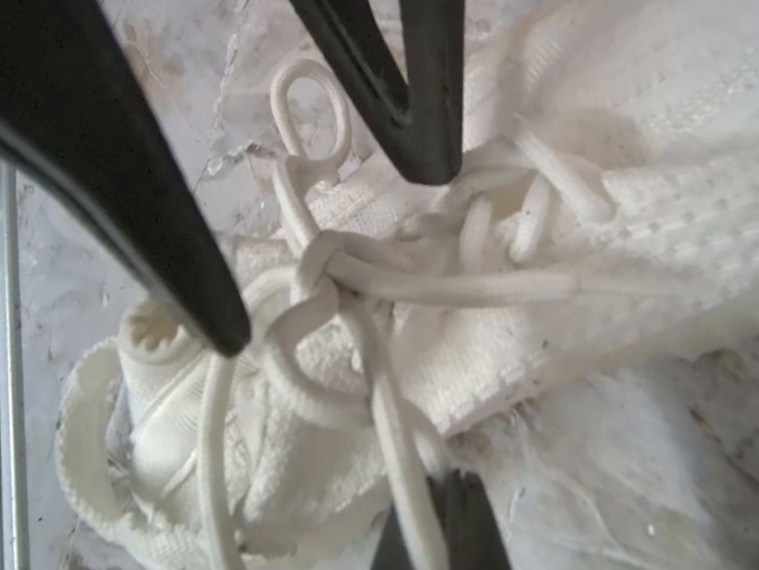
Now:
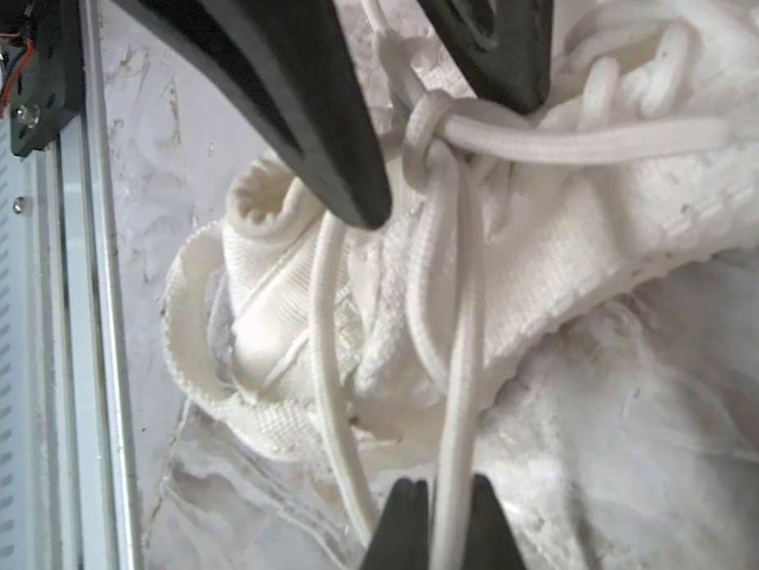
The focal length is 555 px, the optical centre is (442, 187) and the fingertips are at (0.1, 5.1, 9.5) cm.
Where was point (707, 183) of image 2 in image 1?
[563, 321]
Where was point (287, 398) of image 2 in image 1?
[179, 519]
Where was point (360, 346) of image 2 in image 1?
[249, 473]
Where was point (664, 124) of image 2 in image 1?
[522, 276]
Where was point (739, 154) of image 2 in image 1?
[589, 298]
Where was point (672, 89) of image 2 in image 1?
[535, 239]
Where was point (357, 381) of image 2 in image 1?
[245, 511]
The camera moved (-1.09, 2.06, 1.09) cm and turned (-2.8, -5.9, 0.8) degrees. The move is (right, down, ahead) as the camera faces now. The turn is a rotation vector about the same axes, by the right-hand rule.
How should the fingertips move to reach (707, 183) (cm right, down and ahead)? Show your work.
Match in image 1: (563, 321)
Lens distortion: small, but non-square pixels can throw off triangulation
Depth ≈ 9.4 cm
Right of the camera = (x − centre x) × depth ÷ focal length = (707 − 442) × 9.4 ÷ 555 = 4.5 cm
Down from the camera = (y − centre y) × depth ÷ focal length = (183 − 187) × 9.4 ÷ 555 = -0.1 cm
Offset = (right, down, depth) − fingertips = (4.5, -0.1, 9.4) − (0.1, 5.1, 9.5) = (4.4, -5.2, -0.1) cm
Would closing now pinch that exact spot? no
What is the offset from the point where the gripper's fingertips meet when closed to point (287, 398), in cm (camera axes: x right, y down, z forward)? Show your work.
Match in image 1: (179, 519)
Lens distortion: small, but non-square pixels can throw off triangulation
Depth ≈ 11.6 cm
Right of the camera ≈ -3.2 cm
Down from the camera ≈ 4.1 cm
Offset = (right, down, depth) − fingertips = (-3.2, 4.1, 11.6) − (0.1, 5.1, 9.5) = (-3.3, -1.0, 2.1) cm
Would closing now pinch that exact spot? no
